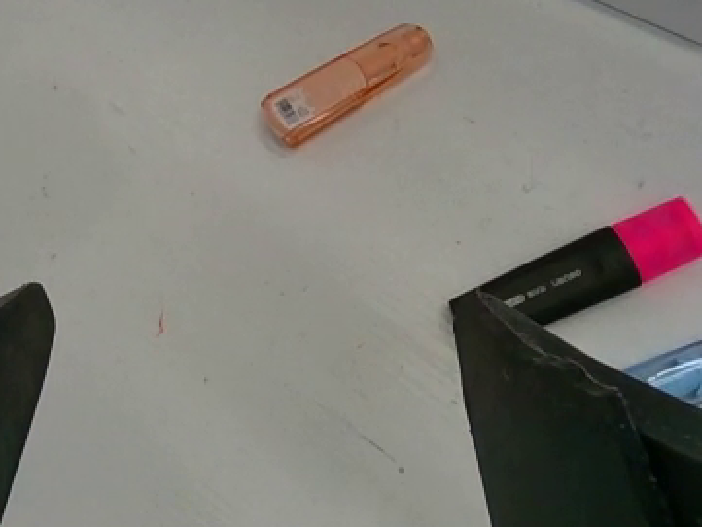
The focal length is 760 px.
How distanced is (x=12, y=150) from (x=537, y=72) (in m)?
0.256

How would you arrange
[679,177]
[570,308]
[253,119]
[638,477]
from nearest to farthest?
[638,477] < [570,308] < [679,177] < [253,119]

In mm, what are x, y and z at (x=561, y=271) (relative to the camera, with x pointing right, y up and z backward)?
(84, -3, -315)

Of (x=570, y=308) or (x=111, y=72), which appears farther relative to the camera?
(x=111, y=72)

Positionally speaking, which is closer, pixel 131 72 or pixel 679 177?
pixel 679 177

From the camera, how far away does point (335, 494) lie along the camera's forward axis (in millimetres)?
314

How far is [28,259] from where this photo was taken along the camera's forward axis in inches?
13.74

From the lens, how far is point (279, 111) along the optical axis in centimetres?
34.3

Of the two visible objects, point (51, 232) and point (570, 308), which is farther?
point (51, 232)

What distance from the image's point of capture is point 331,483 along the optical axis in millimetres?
315

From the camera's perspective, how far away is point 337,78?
0.347 metres

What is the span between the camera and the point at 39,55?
377 mm

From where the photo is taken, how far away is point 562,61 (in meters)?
0.353

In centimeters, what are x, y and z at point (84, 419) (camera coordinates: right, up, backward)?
(-11.7, -6.8, -32.9)

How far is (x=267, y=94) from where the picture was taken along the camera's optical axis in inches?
14.20

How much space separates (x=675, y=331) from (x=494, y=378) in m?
0.220

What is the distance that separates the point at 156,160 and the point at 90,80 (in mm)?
59

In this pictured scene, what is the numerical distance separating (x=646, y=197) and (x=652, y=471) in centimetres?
28.0

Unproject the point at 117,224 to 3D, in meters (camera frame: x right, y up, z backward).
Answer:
(-0.110, 0.018, -0.350)

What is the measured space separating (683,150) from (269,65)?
191mm

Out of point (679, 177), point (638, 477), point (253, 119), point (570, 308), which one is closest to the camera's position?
point (638, 477)

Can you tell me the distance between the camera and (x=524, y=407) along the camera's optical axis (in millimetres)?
114

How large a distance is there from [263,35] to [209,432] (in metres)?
0.190
